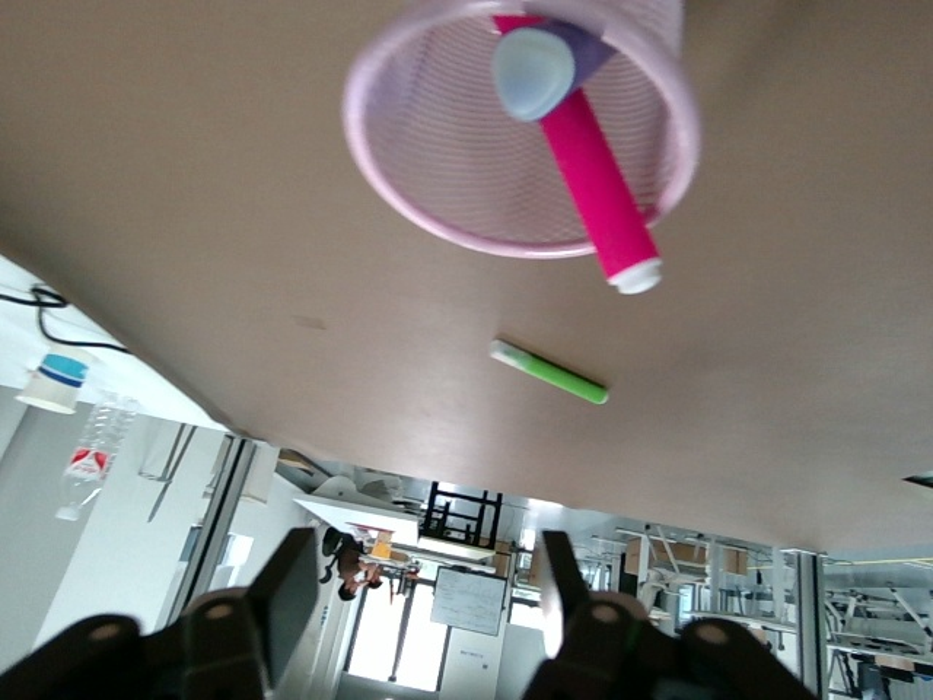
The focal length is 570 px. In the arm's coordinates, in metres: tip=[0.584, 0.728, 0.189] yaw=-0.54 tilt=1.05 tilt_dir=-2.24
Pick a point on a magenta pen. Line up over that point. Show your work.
Magenta pen: pixel (591, 175)
Going straight down, the gripper lands at: (533, 87)
Offset right in the picture ~ 0.024 m
Offset up in the picture ~ 0.062 m, ignoring height (the point only appears below the landing spot because of the viewpoint)
Picture right, in the arm's axes = (cos(yaw), sin(yaw)) = (cos(-0.54), sin(-0.54)) = (0.858, -0.514)
Picture up, in the arm's axes = (-sin(yaw), cos(yaw)) = (0.514, 0.858)
Move = offset right * picture right + offset up * picture up = 0.024 * (0.858, -0.514) + 0.062 * (0.514, 0.858) = (0.052, 0.041) m
Target = tip + move = (0.584, 0.728) + (0.052, 0.041) = (0.636, 0.769) m
Length of the move = sqrt(0.052**2 + 0.041**2) = 0.066 m
Lined up to begin with (within 0.02 m)? 0.066 >= 0.02, so no
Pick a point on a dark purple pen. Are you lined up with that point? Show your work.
Dark purple pen: pixel (547, 66)
Going straight down, the gripper lands at: (533, 87)
Offset right in the picture ~ 0.008 m
Offset up in the picture ~ 0.089 m
Picture right, in the arm's axes = (cos(yaw), sin(yaw)) = (cos(-0.54), sin(-0.54)) = (0.858, -0.514)
Picture up, in the arm's axes = (-sin(yaw), cos(yaw)) = (0.514, 0.858)
Move = offset right * picture right + offset up * picture up = 0.008 * (0.858, -0.514) + 0.089 * (0.514, 0.858) = (0.053, 0.072) m
Target = tip + move = (0.584, 0.728) + (0.053, 0.072) = (0.637, 0.800) m
Length of the move = sqrt(0.053**2 + 0.072**2) = 0.089 m
Lined up (within 0.02 m)? 0.089 >= 0.02, so no
